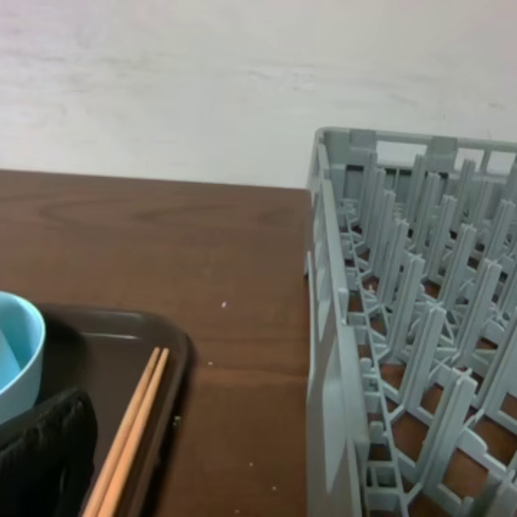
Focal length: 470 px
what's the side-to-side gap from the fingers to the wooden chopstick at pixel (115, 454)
left 10.8 centimetres
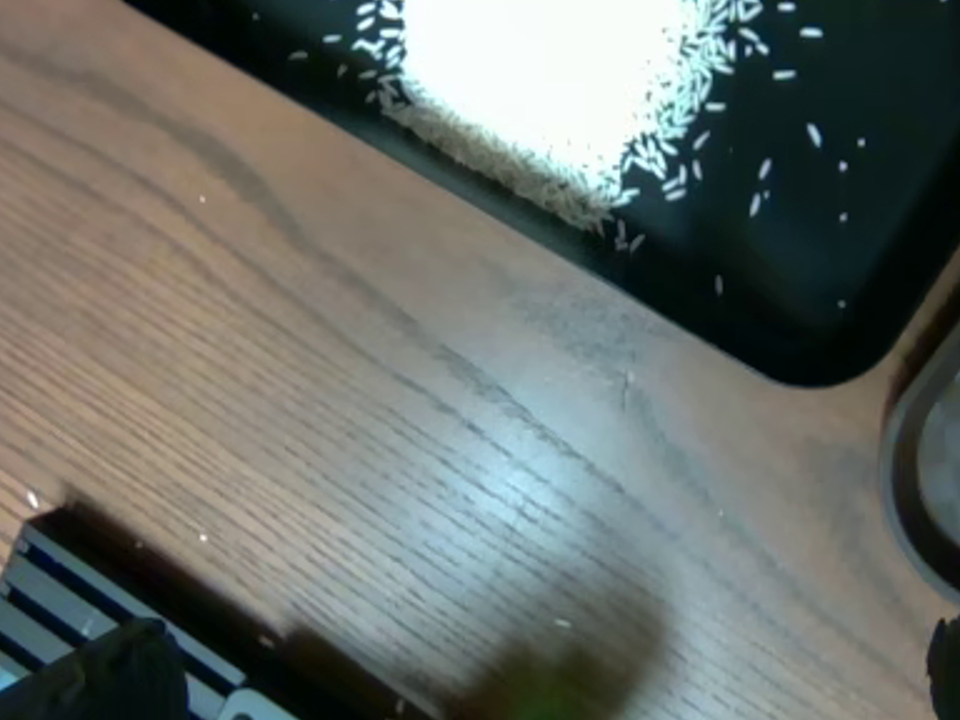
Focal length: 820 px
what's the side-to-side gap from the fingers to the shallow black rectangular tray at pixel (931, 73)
right 11.4 centimetres
